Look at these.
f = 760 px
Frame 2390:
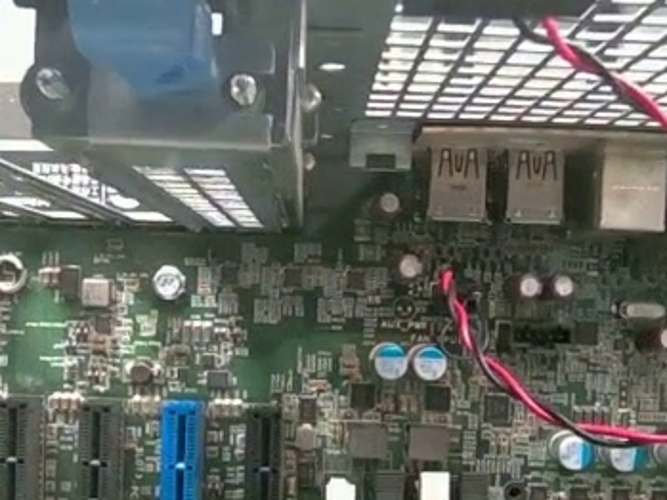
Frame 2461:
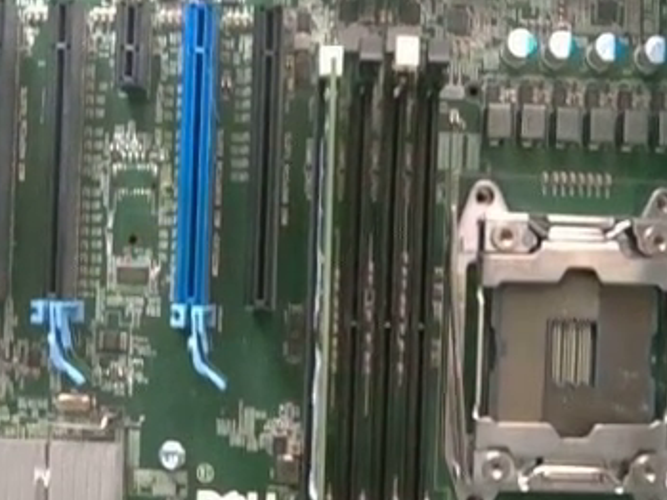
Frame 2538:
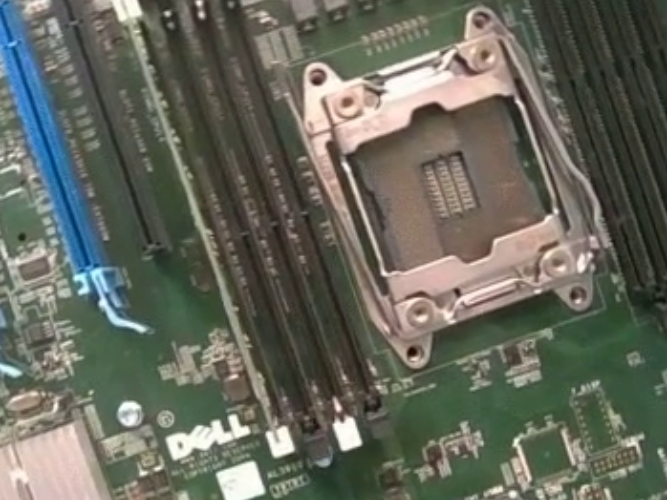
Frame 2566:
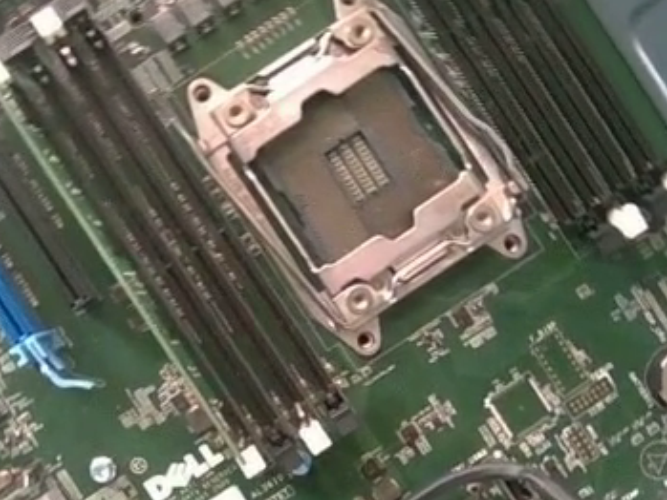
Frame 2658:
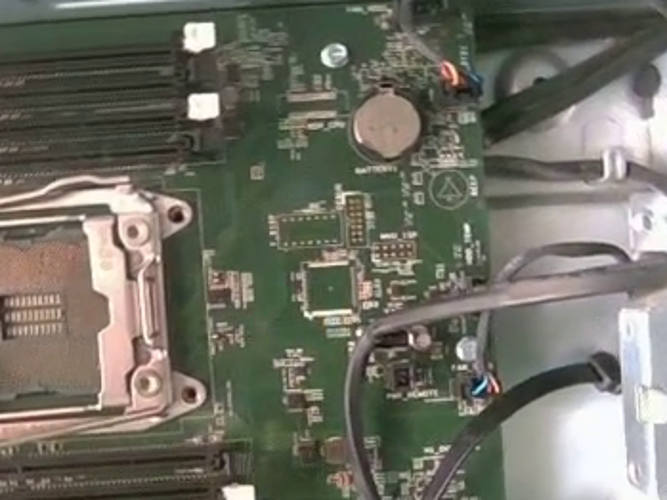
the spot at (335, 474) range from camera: 0.232 metres.
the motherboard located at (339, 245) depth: 0.237 metres.
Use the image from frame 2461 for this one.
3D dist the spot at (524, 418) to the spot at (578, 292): 0.042 metres.
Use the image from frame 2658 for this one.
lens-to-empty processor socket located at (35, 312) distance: 0.229 metres.
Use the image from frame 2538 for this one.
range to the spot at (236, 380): 0.237 metres.
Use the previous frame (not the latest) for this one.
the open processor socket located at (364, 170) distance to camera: 0.243 metres.
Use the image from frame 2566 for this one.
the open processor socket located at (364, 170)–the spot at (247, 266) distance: 0.048 metres.
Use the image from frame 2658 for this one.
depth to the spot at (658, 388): 0.157 metres.
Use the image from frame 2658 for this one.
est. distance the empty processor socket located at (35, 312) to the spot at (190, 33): 0.097 metres.
